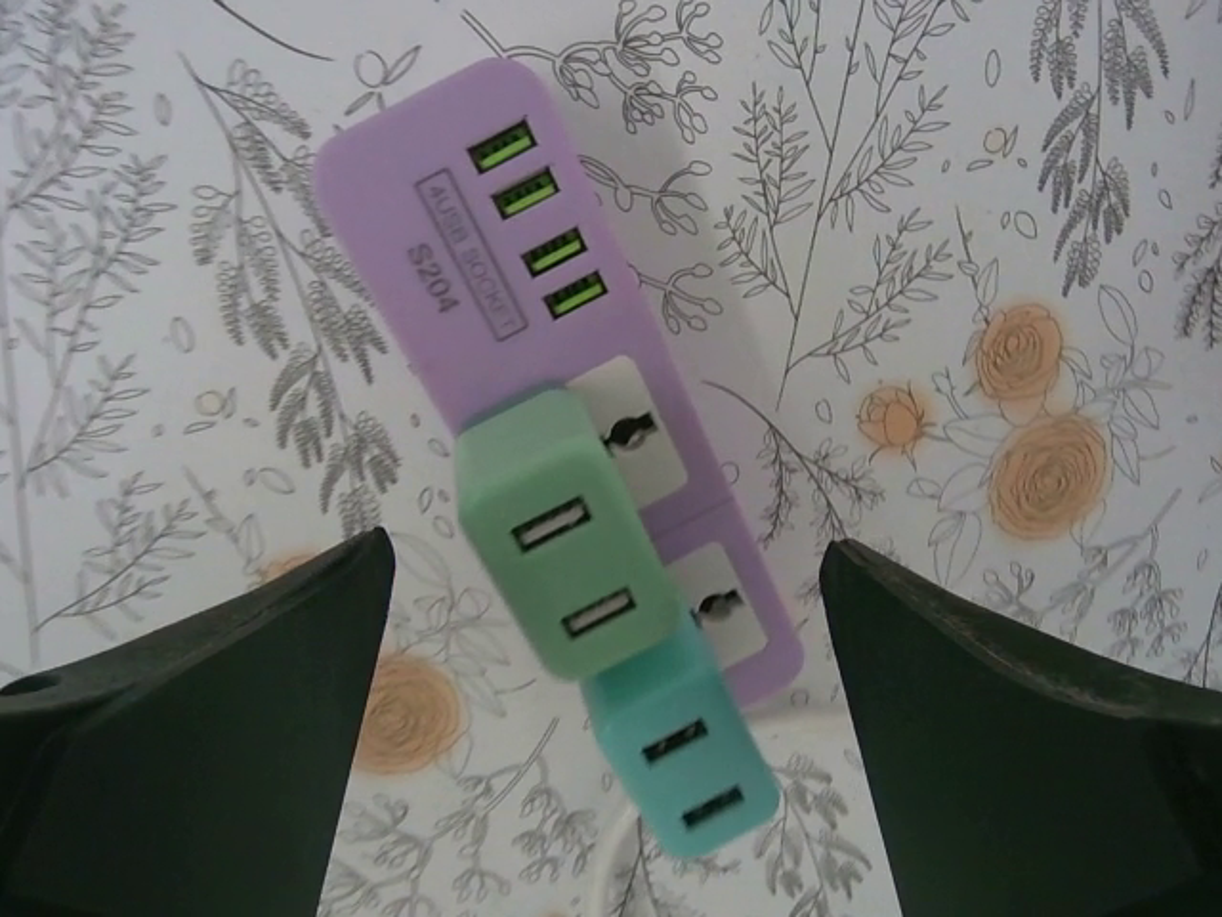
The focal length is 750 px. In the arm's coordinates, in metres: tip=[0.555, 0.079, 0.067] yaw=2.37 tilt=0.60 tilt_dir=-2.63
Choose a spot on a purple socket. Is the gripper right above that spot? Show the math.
Purple socket: pixel (405, 195)
Spot straight below the gripper: (606, 552)
Gap right in the picture ≈ -0.036 m
Gap up in the picture ≈ 0.067 m
Picture right, in the arm's axes = (cos(yaw), sin(yaw)) = (cos(2.37), sin(2.37)) = (-0.717, 0.697)
Picture up, in the arm's axes = (-sin(yaw), cos(yaw)) = (-0.697, -0.717)
Move = gap right × picture right + gap up × picture up = -0.036 × (-0.717, 0.697) + 0.067 × (-0.697, -0.717) = (-0.021, -0.073) m
New position = tip + move = (0.555, 0.079) + (-0.021, -0.073) = (0.534, 0.006) m
Length of the move = √((-0.021)² + (-0.073)²) = 0.076 m
Lined up (within 0.02 m)? 0.076 ≥ 0.02, so no
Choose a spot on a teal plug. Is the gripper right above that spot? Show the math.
Teal plug: pixel (673, 734)
Spot straight below the gripper: (606, 552)
Gap right in the picture ≈ 0.008 m
Gap up in the picture ≈ -0.026 m
Picture right, in the arm's axes = (cos(yaw), sin(yaw)) = (cos(2.37), sin(2.37)) = (-0.717, 0.697)
Picture up, in the arm's axes = (-sin(yaw), cos(yaw)) = (-0.697, -0.717)
Move = gap right × picture right + gap up × picture up = 0.008 × (-0.717, 0.697) + (-0.026) × (-0.697, -0.717) = (0.012, 0.024) m
New position = tip + move = (0.555, 0.079) + (0.012, 0.024) = (0.567, 0.103) m
Length of the move = √(0.012² + 0.024²) = 0.027 m
Lined up (within 0.02 m)? 0.027 ≥ 0.02, so no
